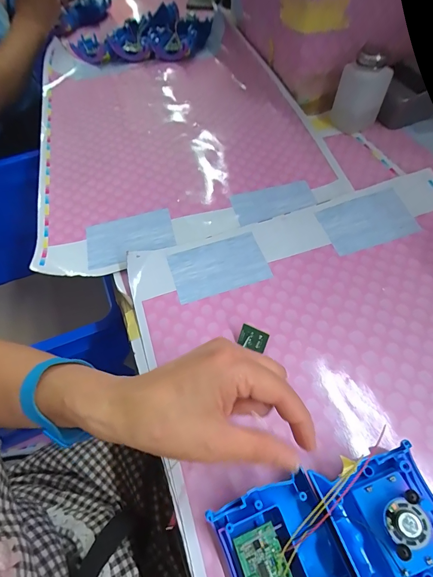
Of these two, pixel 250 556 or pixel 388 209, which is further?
pixel 388 209

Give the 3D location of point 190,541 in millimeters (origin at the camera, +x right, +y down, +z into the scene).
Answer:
(-20, 191, 238)

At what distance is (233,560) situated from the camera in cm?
21.6

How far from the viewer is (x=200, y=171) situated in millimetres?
455

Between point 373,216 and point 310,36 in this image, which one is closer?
point 373,216

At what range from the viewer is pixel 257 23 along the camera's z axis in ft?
1.85

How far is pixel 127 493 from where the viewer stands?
39.3 cm

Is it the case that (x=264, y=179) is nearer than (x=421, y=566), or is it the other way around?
(x=421, y=566)

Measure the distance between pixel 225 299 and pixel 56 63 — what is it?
60.1 cm

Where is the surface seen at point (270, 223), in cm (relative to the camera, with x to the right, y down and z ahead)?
(6.9, -8.3, 39.8)

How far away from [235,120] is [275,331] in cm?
37.0

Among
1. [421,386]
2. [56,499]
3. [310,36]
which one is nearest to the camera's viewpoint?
[421,386]

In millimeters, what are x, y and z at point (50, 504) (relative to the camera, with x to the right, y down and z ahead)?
(-187, 244, 356)

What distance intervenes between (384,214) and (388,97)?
0.647ft

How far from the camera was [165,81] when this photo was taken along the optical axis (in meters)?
0.61

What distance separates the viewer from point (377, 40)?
0.46 m

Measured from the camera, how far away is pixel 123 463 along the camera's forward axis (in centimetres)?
40.3

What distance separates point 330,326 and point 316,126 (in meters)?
0.34

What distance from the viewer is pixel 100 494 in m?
0.38

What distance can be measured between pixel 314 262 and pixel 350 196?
11.2 cm

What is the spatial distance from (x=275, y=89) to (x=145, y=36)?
0.35 metres

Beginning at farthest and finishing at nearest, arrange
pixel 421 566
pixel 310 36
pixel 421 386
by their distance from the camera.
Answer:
pixel 310 36 > pixel 421 386 > pixel 421 566

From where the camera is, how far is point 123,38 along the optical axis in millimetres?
656
